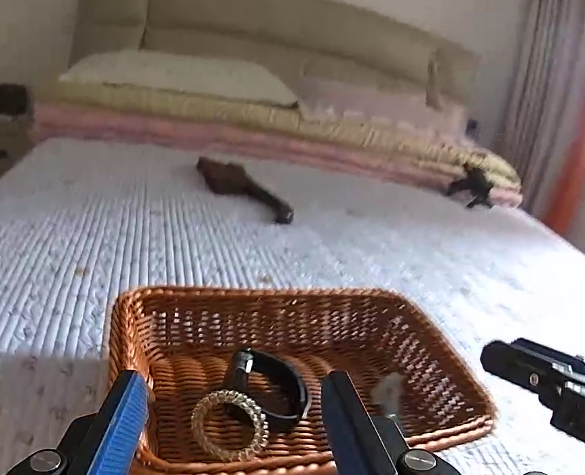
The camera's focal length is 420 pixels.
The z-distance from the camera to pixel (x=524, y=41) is 79 in.
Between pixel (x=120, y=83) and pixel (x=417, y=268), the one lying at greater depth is pixel (x=120, y=83).
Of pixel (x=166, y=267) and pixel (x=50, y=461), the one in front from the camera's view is pixel (x=50, y=461).
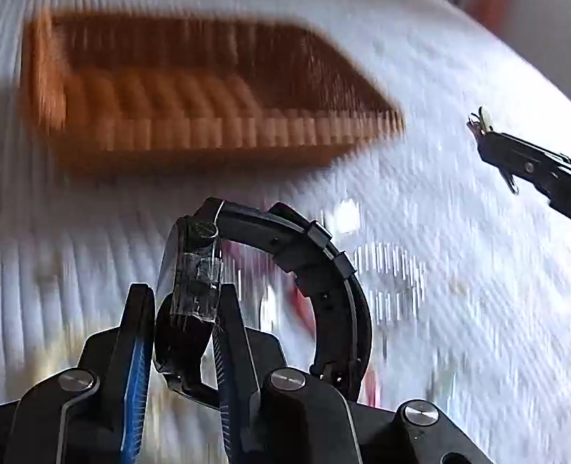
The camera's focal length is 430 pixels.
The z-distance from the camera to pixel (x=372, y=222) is 13 in.
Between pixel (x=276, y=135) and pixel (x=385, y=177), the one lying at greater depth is pixel (x=385, y=177).
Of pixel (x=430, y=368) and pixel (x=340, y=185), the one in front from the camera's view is pixel (x=430, y=368).
